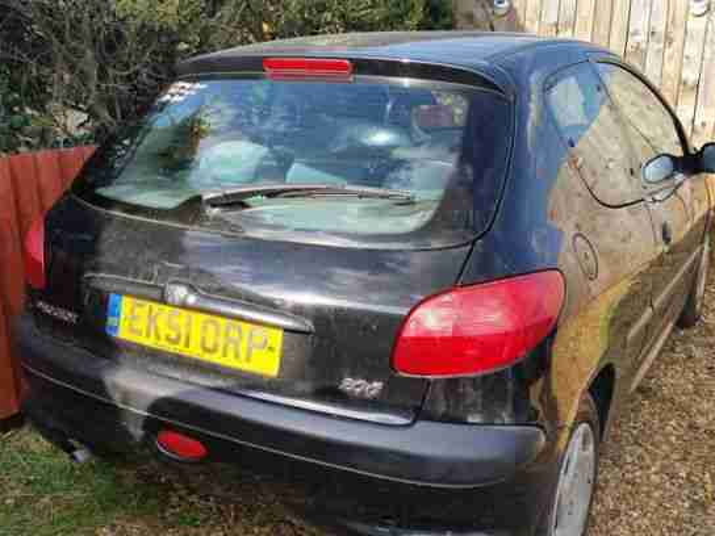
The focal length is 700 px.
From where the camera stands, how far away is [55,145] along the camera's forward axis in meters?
4.45

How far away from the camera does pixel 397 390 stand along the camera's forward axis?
1.72m

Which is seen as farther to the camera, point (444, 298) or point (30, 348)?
point (30, 348)

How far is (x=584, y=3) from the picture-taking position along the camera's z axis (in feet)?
18.1

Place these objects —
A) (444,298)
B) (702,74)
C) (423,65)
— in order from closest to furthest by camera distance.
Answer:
1. (444,298)
2. (423,65)
3. (702,74)

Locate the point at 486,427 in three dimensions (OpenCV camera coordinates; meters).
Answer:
(0.31, 0.39, 1.71)

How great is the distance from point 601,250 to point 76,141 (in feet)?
11.8

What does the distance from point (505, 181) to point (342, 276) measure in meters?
0.50

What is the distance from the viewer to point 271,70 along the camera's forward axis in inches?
86.8

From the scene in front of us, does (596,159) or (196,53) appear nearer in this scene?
(596,159)

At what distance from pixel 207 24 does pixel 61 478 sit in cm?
328

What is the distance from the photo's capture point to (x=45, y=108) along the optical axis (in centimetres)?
452

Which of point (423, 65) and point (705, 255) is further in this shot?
point (705, 255)

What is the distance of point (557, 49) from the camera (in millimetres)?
2534

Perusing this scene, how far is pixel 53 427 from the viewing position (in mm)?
2231

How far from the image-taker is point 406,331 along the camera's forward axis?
1692mm

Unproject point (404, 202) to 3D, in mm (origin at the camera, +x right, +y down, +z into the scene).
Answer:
(124, -173, 1875)

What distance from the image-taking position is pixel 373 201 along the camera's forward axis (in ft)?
6.21

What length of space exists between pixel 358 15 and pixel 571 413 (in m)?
4.27

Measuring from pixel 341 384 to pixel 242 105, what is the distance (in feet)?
3.28

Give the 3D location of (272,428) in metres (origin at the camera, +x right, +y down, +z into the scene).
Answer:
(-0.21, 0.41, 1.77)

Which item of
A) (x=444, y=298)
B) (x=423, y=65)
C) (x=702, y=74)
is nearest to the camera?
(x=444, y=298)

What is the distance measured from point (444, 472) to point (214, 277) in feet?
2.49
